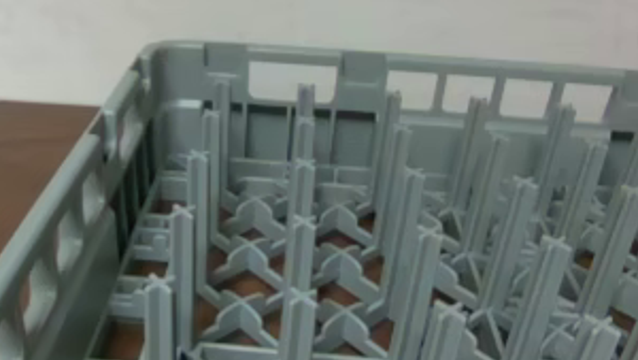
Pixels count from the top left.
The range from the camera to the surface at <332, 205> is 456 mm.
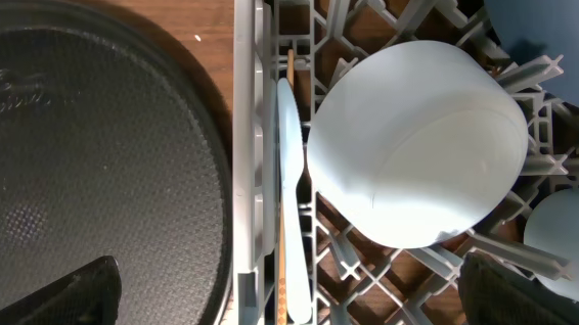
The range from the camera to the surface at <429, 322> is 212 mm.
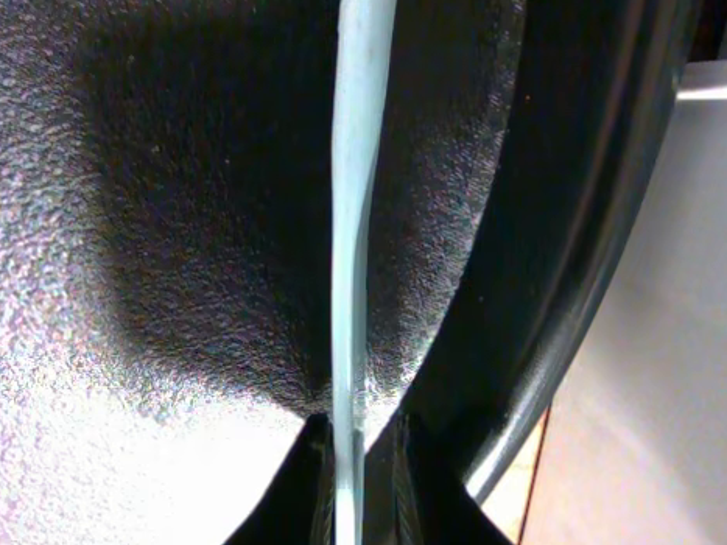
The range from the camera to the surface at <125, 466> is 98 mm.
